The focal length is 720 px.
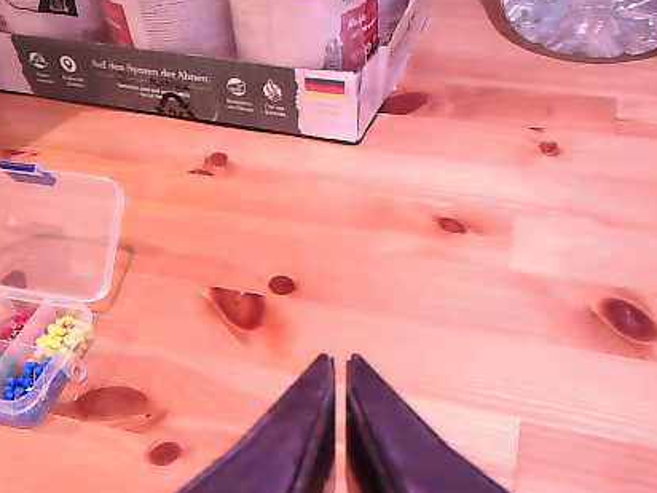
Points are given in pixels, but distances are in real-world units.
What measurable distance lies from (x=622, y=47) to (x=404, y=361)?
0.329 metres

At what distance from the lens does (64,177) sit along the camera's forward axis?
0.389 metres

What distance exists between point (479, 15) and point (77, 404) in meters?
0.454

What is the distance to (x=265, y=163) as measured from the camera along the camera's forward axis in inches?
18.65

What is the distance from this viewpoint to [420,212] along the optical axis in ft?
1.400

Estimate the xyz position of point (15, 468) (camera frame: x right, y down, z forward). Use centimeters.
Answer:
(-13.7, 9.7, 32.0)

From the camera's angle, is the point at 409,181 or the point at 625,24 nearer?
the point at 409,181

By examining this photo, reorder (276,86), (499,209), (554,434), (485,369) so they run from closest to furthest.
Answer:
(554,434), (485,369), (499,209), (276,86)

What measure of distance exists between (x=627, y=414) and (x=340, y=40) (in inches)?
10.65

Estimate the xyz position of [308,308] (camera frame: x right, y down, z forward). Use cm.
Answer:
(-1.0, 3.2, 37.7)

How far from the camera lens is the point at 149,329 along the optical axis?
0.374m

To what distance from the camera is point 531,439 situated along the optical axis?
31.3 centimetres

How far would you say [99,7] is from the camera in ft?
1.632

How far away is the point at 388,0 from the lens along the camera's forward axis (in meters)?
0.483

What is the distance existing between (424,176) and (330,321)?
5.16 inches

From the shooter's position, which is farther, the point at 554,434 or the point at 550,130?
the point at 550,130

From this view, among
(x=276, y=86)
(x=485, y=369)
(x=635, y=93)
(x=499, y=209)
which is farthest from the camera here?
(x=635, y=93)

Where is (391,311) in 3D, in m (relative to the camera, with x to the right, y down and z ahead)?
(0.032, 0.034, 0.372)

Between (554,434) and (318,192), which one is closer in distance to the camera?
(554,434)

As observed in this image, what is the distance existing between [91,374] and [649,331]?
0.272 meters

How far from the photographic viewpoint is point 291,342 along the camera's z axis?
1.184 ft

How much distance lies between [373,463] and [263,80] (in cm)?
40.3

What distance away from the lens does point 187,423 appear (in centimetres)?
33.1
